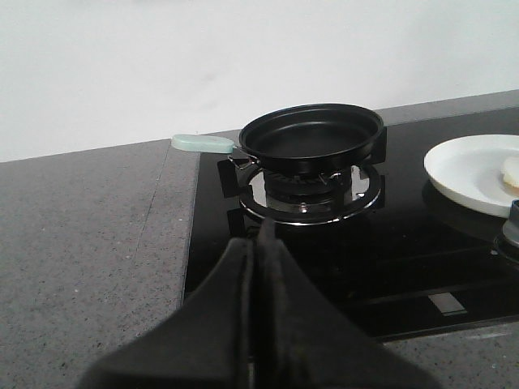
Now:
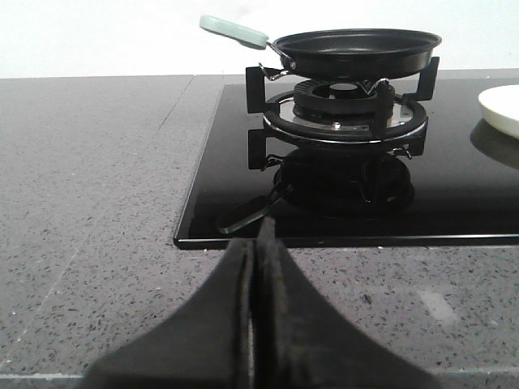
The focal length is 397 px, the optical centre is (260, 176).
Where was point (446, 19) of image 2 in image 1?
[394, 64]
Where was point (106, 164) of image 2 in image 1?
[105, 274]
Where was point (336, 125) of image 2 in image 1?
[303, 205]
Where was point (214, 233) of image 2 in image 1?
hidden
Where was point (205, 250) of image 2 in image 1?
hidden
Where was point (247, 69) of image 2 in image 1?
[219, 163]
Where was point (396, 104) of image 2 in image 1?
[355, 168]
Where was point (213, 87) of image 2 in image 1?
[190, 156]
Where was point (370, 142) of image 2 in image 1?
[332, 221]
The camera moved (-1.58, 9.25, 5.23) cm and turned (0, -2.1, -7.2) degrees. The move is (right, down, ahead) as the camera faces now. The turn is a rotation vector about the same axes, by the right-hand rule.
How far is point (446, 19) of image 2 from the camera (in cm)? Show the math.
Same point in image 1: (394, 64)
Lens distortion: small
Corrected for the turn = (394, 64) rotated by (0, 2.1, 7.2) degrees = (424, 81)
Parallax in y = 81 - 19 = 62 px
Pixels from centre = 81 - 176 = -95 px
Depth = (focal length * move down - pixels from centre * move ahead) / parallax = (397 * 9.25 - (-95) * 5.23) / 62 = (3672.25 - (-496.85)) / 62 = 4169.1 / 62 = 67.2 cm
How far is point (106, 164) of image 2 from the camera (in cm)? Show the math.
Same point in image 1: (105, 274)
Lens distortion: small
Corrected for the turn = (105, 274) rotated by (0, 2.1, 7.2) degrees = (111, 254)
Parallax in y = 254 - 164 = 90 px
Pixels from centre = 254 - 176 = 78 px
Depth = (focal length * move down - pixels from centre * move ahead) / parallax = (397 * 9.25 - 78 * 5.23) / 90 = (3672.25 - 407.94) / 90 = 3264.31 / 90 = 36.3 cm
